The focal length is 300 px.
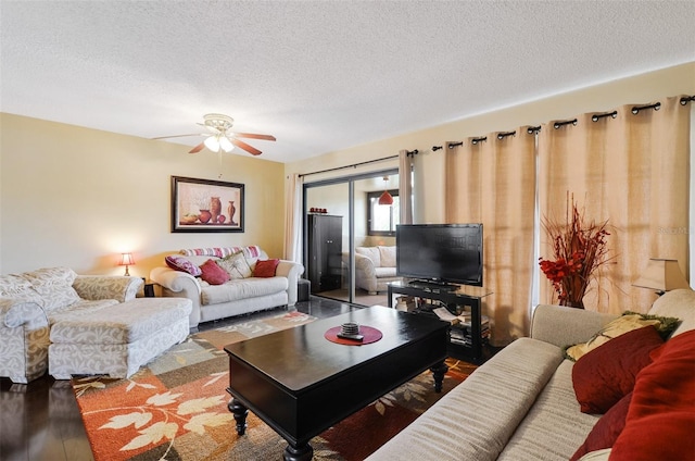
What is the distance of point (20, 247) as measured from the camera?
11.4 feet

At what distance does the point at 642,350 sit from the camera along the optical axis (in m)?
1.27

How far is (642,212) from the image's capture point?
2406mm

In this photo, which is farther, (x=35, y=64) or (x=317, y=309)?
(x=317, y=309)

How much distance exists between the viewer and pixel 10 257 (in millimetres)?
3434

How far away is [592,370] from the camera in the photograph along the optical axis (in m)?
1.38

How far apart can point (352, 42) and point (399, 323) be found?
6.75 ft

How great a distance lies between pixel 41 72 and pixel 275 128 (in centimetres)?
210

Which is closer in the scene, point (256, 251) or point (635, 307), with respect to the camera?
point (635, 307)

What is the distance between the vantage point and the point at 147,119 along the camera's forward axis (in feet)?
11.6

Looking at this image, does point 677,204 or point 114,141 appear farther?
point 114,141

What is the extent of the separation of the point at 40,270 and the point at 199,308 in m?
1.56

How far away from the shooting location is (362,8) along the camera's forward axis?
1.76 m

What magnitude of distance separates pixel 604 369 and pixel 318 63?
253cm

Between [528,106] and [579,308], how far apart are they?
198 cm

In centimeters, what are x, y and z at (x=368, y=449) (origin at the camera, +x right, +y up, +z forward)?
(12, -121, 168)

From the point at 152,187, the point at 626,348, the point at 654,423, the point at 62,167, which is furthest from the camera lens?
the point at 152,187

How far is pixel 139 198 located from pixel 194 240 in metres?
0.98

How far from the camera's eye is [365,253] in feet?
16.4

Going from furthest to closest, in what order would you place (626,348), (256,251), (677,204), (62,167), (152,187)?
(256,251) → (152,187) → (62,167) → (677,204) → (626,348)

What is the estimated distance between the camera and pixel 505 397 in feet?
4.62

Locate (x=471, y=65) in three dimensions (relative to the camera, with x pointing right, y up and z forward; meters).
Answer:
(0.98, 1.30, 2.40)

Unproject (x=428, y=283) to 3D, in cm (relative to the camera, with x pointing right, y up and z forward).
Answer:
(91, -59, 340)
